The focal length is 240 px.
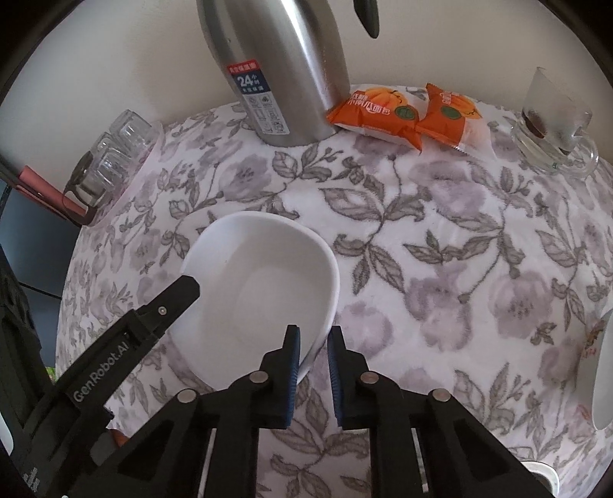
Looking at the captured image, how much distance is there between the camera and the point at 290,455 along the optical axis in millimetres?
145

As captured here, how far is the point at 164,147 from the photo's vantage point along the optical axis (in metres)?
0.331

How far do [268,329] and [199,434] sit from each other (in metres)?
0.110

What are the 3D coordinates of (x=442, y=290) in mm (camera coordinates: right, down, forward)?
(99, 16, 157)

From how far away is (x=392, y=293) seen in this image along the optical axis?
6.57 inches

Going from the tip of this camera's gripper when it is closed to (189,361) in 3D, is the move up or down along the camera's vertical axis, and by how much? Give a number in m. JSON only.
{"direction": "down", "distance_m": 0.020}

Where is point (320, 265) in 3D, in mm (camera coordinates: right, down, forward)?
(5, -3, 132)

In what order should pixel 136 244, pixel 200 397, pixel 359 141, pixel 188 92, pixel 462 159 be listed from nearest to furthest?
1. pixel 200 397
2. pixel 462 159
3. pixel 359 141
4. pixel 136 244
5. pixel 188 92

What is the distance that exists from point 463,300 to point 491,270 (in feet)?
0.126

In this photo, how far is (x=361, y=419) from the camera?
0.062m

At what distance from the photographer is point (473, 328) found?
5.59 inches

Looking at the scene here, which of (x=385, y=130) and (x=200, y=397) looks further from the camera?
(x=385, y=130)

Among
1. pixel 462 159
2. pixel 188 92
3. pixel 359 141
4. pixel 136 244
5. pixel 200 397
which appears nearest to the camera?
pixel 200 397

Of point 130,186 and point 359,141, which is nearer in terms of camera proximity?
point 359,141

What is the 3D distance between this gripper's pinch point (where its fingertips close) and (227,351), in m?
0.064

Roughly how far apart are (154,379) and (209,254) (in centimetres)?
16.7

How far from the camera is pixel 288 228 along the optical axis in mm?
138

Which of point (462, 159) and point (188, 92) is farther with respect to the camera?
point (188, 92)

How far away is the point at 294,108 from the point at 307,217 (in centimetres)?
11.2

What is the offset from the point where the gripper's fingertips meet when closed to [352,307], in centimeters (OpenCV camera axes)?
(3.0, -0.9, 4.2)

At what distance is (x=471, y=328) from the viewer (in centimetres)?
14.3

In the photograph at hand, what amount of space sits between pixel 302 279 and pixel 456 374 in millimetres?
134

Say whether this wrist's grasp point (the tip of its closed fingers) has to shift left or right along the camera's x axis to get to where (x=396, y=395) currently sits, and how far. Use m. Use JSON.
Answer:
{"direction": "right", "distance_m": 0.026}

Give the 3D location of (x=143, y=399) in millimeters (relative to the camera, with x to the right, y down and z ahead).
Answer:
(-194, 150, 190)

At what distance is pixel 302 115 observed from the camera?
0.648ft

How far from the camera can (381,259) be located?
17.6cm

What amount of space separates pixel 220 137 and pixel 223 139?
0.013 m
